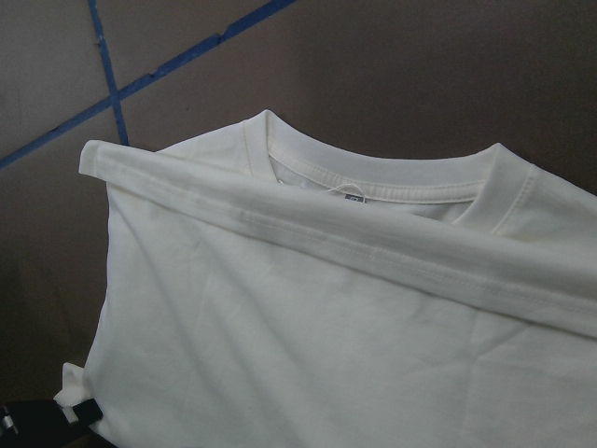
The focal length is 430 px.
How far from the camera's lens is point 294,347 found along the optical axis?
32.4 centimetres

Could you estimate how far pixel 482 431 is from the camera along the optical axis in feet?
0.877

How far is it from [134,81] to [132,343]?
23.8cm

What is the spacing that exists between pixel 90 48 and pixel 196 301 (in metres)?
0.268

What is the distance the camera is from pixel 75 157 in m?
0.430

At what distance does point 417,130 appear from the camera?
0.280 meters

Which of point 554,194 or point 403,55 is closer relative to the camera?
point 554,194

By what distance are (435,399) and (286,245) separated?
0.475ft

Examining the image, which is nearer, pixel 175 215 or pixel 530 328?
pixel 530 328

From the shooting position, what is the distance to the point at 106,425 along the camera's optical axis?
1.342 feet

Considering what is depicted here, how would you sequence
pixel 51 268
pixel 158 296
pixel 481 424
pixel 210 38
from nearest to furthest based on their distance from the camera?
pixel 481 424 → pixel 210 38 → pixel 158 296 → pixel 51 268

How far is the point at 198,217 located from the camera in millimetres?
359

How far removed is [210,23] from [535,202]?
0.903ft

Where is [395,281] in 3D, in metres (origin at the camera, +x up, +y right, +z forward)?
(-0.040, 0.064, 0.291)

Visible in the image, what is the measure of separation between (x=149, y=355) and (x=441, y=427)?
25.1cm

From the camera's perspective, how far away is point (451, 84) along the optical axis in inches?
10.60

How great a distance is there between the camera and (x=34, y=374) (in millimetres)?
479

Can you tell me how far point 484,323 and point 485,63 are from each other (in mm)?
159

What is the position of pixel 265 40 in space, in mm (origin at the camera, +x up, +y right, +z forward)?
(138, -26, 327)

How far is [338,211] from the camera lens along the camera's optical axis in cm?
30.6

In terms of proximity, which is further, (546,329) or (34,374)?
(34,374)

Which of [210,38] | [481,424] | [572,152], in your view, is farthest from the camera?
[210,38]

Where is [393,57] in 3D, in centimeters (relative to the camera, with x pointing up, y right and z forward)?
(10.9, 6.2, 28.5)
